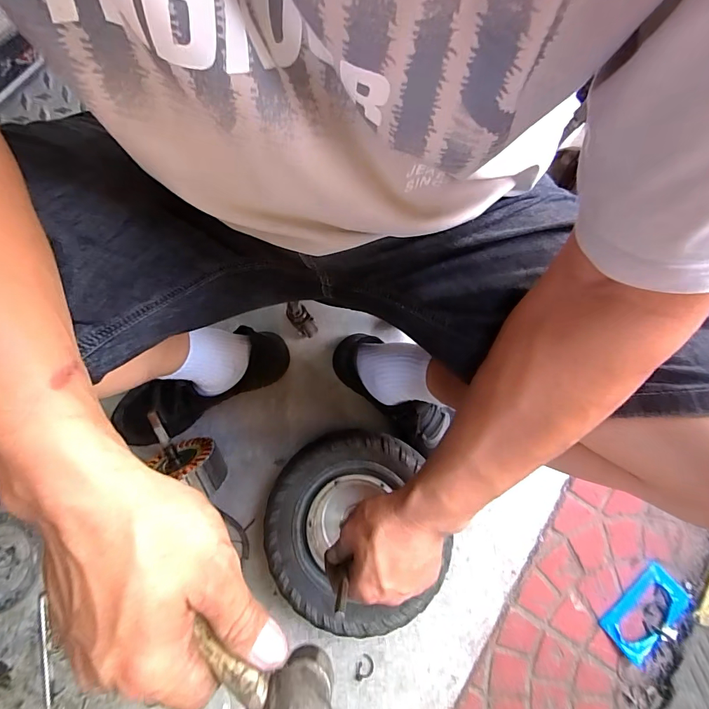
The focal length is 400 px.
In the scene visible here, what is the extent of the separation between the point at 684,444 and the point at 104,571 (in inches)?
13.53

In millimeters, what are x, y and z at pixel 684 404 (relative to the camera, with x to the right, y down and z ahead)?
(216, 32, 266)

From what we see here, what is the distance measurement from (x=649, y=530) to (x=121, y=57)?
84.3 centimetres

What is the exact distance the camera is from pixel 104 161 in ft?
0.980

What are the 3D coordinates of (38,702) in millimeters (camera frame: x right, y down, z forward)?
(-439, 481, 583)

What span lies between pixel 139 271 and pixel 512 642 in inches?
26.92

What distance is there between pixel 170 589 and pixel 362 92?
25.2cm

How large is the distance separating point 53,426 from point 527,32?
262mm

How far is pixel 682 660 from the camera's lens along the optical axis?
608mm

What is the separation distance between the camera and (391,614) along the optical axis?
519 mm

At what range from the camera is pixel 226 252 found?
36.6 cm

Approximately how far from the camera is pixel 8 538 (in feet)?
2.044

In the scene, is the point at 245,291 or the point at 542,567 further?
the point at 542,567

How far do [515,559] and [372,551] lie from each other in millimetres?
370

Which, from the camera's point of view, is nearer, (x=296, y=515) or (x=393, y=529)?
(x=393, y=529)

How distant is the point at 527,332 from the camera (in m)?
0.274

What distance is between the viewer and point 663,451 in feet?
0.927

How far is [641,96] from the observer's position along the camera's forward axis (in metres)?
0.160

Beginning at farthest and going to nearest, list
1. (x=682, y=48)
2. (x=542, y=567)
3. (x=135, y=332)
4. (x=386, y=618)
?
(x=542, y=567) > (x=386, y=618) > (x=135, y=332) > (x=682, y=48)

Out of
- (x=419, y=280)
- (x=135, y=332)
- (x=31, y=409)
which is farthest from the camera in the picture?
(x=419, y=280)

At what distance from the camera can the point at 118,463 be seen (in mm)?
202

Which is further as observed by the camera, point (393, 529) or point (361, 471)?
point (361, 471)

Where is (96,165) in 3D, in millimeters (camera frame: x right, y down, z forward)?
(-191, -141, 295)
